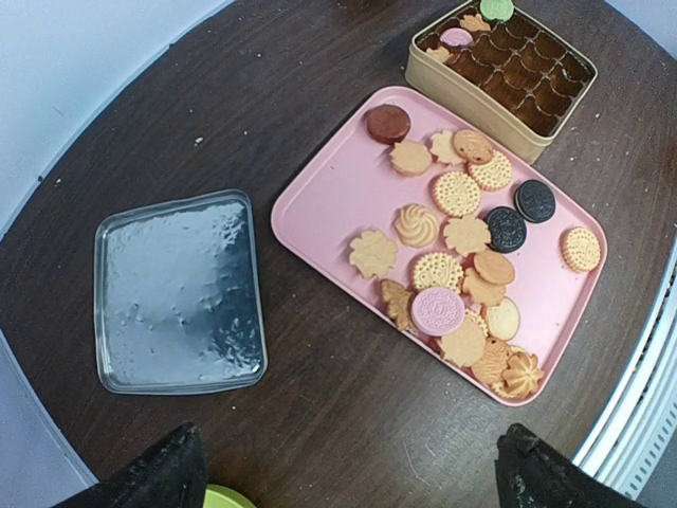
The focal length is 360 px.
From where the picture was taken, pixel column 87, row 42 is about 309 mm away.
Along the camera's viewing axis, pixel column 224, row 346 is 305 mm out.
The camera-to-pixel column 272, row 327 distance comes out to 312 mm.
